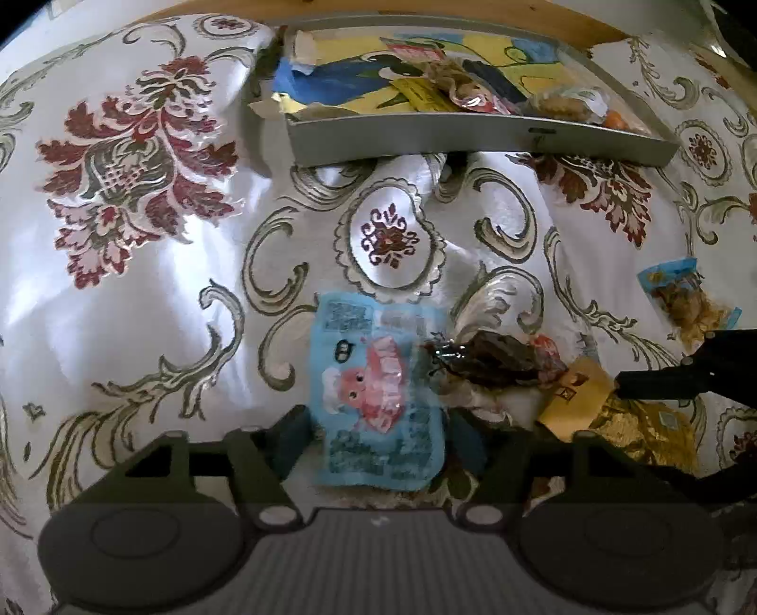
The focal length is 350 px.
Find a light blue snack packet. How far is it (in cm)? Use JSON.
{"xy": [379, 417], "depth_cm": 14.5}
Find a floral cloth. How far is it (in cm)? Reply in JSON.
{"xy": [124, 344], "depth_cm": 13.7}
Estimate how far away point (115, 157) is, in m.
0.155
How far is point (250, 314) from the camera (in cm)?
18.3
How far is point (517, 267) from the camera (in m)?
0.185
